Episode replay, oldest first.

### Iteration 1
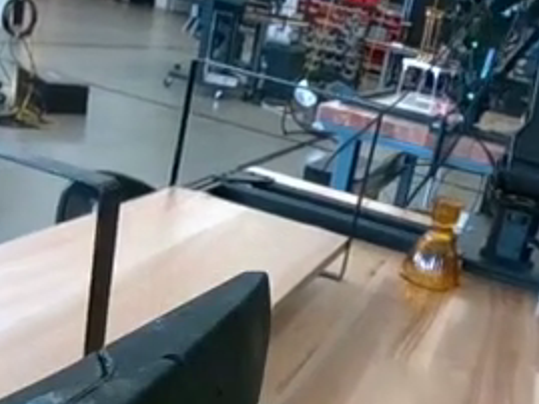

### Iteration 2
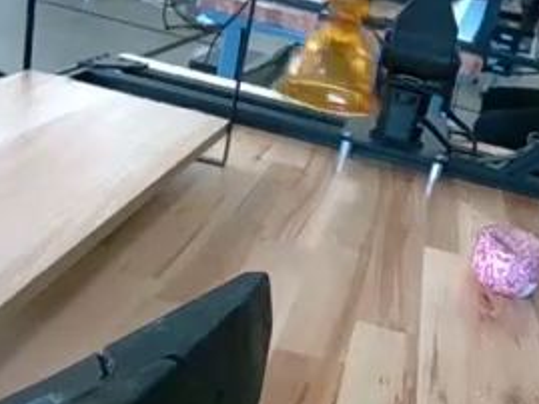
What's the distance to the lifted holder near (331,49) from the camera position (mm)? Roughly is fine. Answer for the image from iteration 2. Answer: About 418 millimeters from the camera.
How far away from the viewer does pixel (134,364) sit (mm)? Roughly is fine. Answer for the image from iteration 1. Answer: Approximately 79 millimeters.
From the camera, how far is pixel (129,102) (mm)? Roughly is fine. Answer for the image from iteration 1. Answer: I'd estimate 4654 millimeters.
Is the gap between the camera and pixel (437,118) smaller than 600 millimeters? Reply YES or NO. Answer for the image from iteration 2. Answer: NO
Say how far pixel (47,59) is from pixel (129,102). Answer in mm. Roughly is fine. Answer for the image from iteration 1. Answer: About 583 millimeters apart.
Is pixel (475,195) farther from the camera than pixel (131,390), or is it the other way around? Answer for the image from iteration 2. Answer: Pixel (475,195) sits farther back.
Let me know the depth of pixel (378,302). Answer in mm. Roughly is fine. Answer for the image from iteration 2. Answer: About 465 millimeters from the camera.
